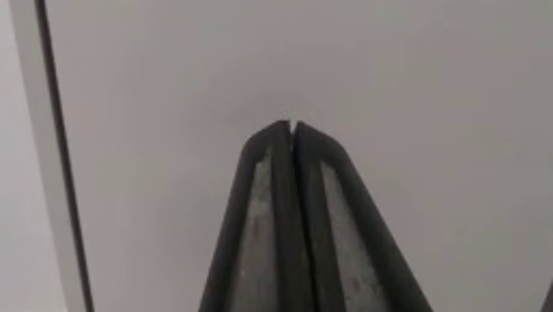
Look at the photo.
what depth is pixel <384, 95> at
9.9 in.
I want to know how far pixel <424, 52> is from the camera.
About 9.6 in from the camera.
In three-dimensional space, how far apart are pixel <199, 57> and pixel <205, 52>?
Around 0.1 in, point to point.
